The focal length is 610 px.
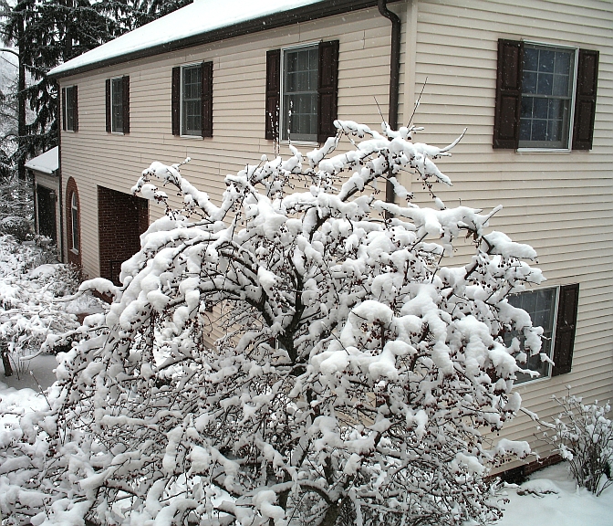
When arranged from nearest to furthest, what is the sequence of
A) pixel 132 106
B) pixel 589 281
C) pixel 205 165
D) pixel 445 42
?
1. pixel 445 42
2. pixel 589 281
3. pixel 205 165
4. pixel 132 106

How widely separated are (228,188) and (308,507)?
269 cm

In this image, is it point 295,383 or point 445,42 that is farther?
point 445,42

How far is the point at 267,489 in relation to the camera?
4.18 m

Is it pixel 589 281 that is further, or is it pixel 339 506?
pixel 589 281

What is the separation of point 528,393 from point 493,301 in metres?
5.38

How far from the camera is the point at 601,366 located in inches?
374

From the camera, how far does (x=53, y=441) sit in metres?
4.91

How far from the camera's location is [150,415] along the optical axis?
4918 mm

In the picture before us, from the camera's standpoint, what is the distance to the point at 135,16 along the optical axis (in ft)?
94.0

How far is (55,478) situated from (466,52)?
20.3ft

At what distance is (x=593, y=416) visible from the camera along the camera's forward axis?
27.5ft

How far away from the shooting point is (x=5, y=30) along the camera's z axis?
27719mm

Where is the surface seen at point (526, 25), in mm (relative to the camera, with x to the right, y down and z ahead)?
(2721, -2935, 7582)

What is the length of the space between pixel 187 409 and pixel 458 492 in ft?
6.97

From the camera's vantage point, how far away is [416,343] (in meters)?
3.38

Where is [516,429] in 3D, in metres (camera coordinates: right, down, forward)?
(2.92, 2.31, 8.53)

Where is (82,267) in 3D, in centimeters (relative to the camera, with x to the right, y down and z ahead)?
(-696, 13, 1906)

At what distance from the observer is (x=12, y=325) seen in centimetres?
1096

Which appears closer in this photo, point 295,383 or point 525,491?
point 295,383

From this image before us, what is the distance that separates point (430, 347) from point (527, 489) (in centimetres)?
556

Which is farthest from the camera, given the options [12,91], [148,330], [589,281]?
[12,91]

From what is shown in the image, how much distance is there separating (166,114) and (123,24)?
62.8 ft
